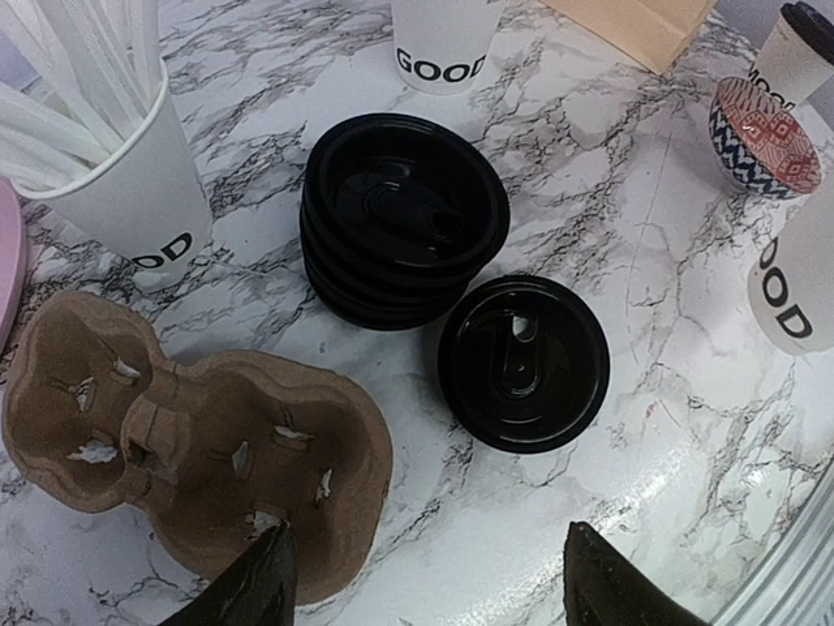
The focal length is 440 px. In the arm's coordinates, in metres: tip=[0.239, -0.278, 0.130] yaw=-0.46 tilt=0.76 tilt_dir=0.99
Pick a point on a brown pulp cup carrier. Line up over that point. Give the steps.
Brown pulp cup carrier: at (239, 442)
Where the gripper would land: (404, 505)
Offset right in the picture ≈ -0.085 m
Offset up in the picture ≈ 0.029 m
Picture right, in the arm's axes = (cos(yaw), sin(yaw)) = (cos(-0.46), sin(-0.46)) = (0.896, -0.444)
Picture up, in the arm's axes = (-sin(yaw), cos(yaw)) = (0.444, 0.896)
Move = offset right * picture right + offset up * picture up = -0.085 * (0.896, -0.444) + 0.029 * (0.444, 0.896) = (-0.063, 0.064) m
Goal = tip + move = (0.239, -0.278) + (-0.063, 0.064) = (0.176, -0.214) m
Length of the move = sqrt((-0.063)^2 + 0.064^2) = 0.090 m
Lined up before the move (within 0.02 m)? 0.090 >= 0.02, so no
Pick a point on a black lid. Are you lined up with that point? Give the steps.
Black lid: at (523, 355)
Where the gripper would land: (404, 505)
Offset right in the picture ≈ 0.063 m
Offset up in the picture ≈ 0.076 m
Picture right, in the arm's axes = (cos(yaw), sin(yaw)) = (cos(-0.46), sin(-0.46)) = (0.896, -0.444)
Picture up, in the arm's axes = (-sin(yaw), cos(yaw)) = (0.444, 0.896)
Move = offset right * picture right + offset up * picture up = 0.063 * (0.896, -0.444) + 0.076 * (0.444, 0.896) = (0.090, 0.040) m
Goal = tip + move = (0.239, -0.278) + (0.090, 0.040) = (0.329, -0.238) m
Length of the move = sqrt(0.090^2 + 0.040^2) = 0.098 m
Lined up (within 0.02 m)? 0.098 >= 0.02, so no
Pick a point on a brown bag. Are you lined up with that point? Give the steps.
Brown bag: at (653, 31)
Where the gripper would land: (404, 505)
Offset right in the picture ≈ 0.219 m
Offset up in the picture ≈ 0.362 m
Picture right, in the arm's axes = (cos(yaw), sin(yaw)) = (cos(-0.46), sin(-0.46)) = (0.896, -0.444)
Picture up, in the arm's axes = (-sin(yaw), cos(yaw)) = (0.444, 0.896)
Move = offset right * picture right + offset up * picture up = 0.219 * (0.896, -0.444) + 0.362 * (0.444, 0.896) = (0.357, 0.227) m
Goal = tip + move = (0.239, -0.278) + (0.357, 0.227) = (0.596, -0.051) m
Length of the move = sqrt(0.357^2 + 0.227^2) = 0.423 m
Lined up (within 0.02 m)? 0.423 >= 0.02, so no
